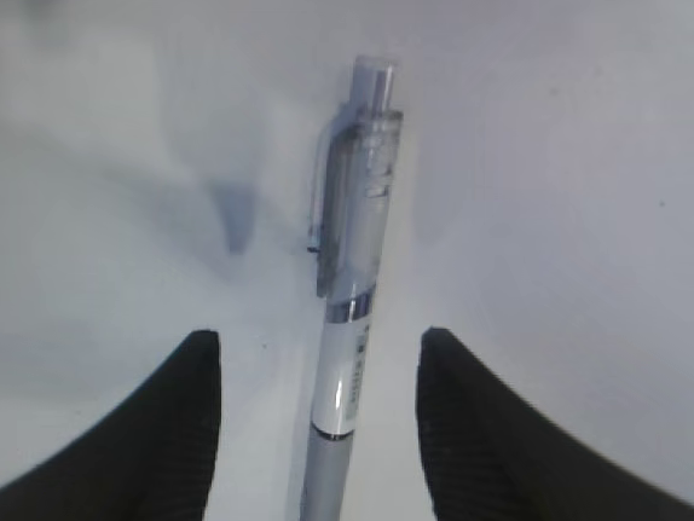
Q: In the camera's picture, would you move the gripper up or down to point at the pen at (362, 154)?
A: It's up.
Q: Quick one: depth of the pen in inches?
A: Depth: 5.2 in.
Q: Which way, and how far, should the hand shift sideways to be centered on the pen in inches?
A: Maybe 0.4 in right.
